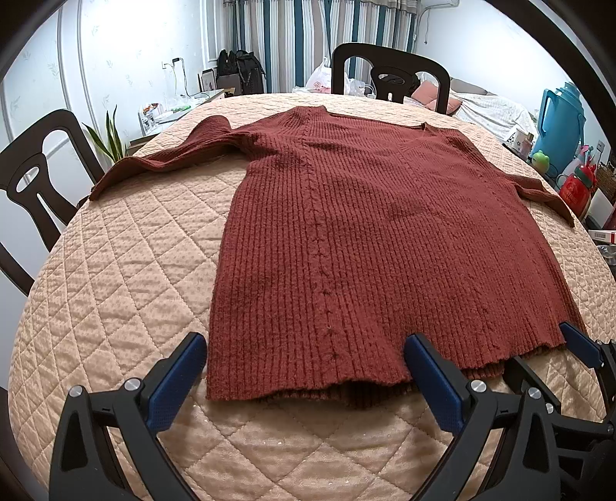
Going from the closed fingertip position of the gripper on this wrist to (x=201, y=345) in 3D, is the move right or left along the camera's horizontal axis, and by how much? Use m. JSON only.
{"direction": "left", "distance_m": 0.047}

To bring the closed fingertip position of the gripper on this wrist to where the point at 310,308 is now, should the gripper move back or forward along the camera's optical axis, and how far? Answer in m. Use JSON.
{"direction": "back", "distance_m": 0.020}

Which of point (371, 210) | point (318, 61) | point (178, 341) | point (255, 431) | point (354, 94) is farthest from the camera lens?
point (318, 61)

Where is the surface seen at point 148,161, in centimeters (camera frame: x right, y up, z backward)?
(-16.8, 11.2, -19.7)

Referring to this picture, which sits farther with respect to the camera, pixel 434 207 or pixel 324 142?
pixel 324 142

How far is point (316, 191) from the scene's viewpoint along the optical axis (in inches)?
6.72

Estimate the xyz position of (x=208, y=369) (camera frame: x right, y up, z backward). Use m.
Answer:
(-0.042, -0.046, -0.091)

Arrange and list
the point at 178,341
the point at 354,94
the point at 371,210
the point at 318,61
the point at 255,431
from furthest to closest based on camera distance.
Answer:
the point at 318,61
the point at 354,94
the point at 371,210
the point at 178,341
the point at 255,431

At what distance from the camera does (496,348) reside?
9.2 cm

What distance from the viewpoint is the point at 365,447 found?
77 millimetres

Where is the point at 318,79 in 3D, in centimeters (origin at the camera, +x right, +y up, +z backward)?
(9.2, 118.6, -117.5)

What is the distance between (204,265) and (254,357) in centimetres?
6.9

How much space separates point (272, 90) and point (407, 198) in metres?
4.135

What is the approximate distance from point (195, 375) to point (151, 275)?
0.078 m

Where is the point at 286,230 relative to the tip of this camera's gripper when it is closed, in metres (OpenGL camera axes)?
(-0.011, 0.056, -0.015)

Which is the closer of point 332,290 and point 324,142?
point 332,290

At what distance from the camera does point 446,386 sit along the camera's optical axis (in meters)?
0.064

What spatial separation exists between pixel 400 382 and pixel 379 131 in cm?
32.2

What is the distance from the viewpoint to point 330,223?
0.149 metres

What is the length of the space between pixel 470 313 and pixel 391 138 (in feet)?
0.856

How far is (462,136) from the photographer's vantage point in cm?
27.2

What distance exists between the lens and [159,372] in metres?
0.070

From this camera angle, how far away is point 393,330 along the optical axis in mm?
106

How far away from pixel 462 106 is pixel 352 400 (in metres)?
2.835

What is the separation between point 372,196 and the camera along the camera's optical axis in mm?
167

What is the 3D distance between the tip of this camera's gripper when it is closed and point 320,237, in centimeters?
5.3

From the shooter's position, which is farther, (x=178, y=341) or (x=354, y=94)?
(x=354, y=94)
